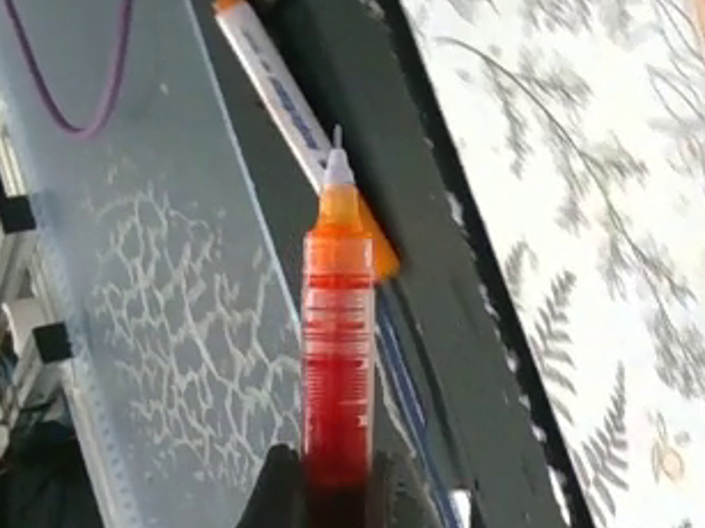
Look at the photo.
Q: Distance of the spot at pixel <389, 412> from camera < 19 centimeters? Return a boolean.
A: false
Q: Tell me how far it is between the spot at pixel <462, 331> and the spot at pixel <389, 412>. Answer in cm.
A: 6.1 centimeters
Q: Let me know the depth of the spot at pixel <301, 14>. Answer in cm.
A: 36.6 centimeters
Q: Estimate the true distance between the spot at pixel <285, 391> and the spot at pixel <76, 42>. Answer in cm.
A: 28.1 centimeters
Q: Okay, the spot at pixel <26, 141> versus the spot at pixel <285, 391>: which one's closer to the camera?
A: the spot at pixel <285, 391>
Q: I'd like the distance from the camera to the spot at pixel <462, 331>. Answer in cm.
A: 31.7 centimeters
Q: Can you tell how far the spot at pixel <607, 258> is from the camera? Answer in cm.
A: 25.7 centimeters
